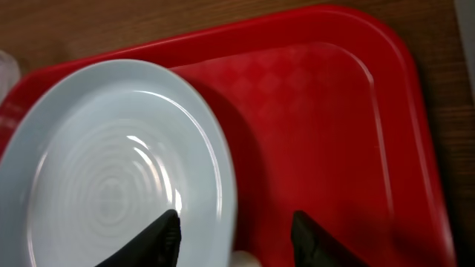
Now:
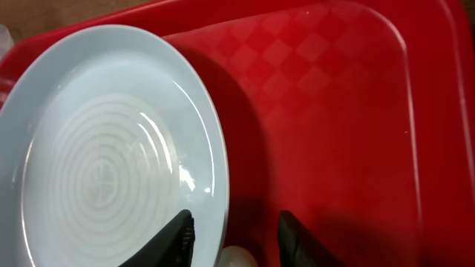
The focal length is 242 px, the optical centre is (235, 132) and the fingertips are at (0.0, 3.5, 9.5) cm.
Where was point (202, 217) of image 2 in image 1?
[207, 224]
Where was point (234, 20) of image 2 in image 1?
[231, 55]
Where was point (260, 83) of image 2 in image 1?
[256, 109]
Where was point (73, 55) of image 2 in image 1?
[85, 85]
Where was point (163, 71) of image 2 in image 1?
[172, 99]
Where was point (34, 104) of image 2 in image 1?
[45, 130]
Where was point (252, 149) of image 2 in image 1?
[252, 165]
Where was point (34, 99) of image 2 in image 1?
[45, 126]
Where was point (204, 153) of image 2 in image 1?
[209, 169]
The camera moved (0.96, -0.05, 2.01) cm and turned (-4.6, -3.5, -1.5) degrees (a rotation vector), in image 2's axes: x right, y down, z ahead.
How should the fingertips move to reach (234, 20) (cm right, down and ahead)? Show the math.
Same point in image 1: (231, 55)
Lens distortion: small, but the shift is too small to rely on once the turn is undone
Estimated depth ≈ 13.5 cm
Right of the camera = (x − centre x) × depth / focal length = (234 − 235) × 13.5 / 242 = -0.1 cm
Down from the camera = (y − centre y) × depth / focal length = (20 − 132) × 13.5 / 242 = -6.2 cm
From the fingertips = (right, down, depth) − fingertips = (-0.1, -6.2, 13.5) − (0.0, 3.5, 9.5) = (-0.1, -9.7, 4.0) cm
Would closing now pinch that exact spot? no
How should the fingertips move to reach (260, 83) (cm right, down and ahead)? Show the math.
Same point in image 1: (256, 109)
Lens distortion: small
With the camera's turn undone = (256, 109) rotated by (4.6, 3.5, 1.5) degrees = (272, 90)
Disparity in x = 272 − 260 = 12 px
Pixels from centre = 272 − 235 = 37 px
Depth = (focal length × move right − pixels from centre × move ahead) / disparity = (242 × 0.96 − 37 × 2.01) / 12 = (232.32 − 74.37) / 12 = 157.95 / 12 = 13.2 cm
Right of the camera = (x − centre x) × depth / focal length = (260 − 235) × 13.2 / 242 = 1.4 cm
Down from the camera = (y − centre y) × depth / focal length = (83 − 132) × 13.2 / 242 = -2.7 cm
From the fingertips = (right, down, depth) − fingertips = (1.4, -2.7, 13.2) − (0.0, 3.5, 9.5) = (1.4, -6.2, 3.7) cm
Would closing now pinch that exact spot? no
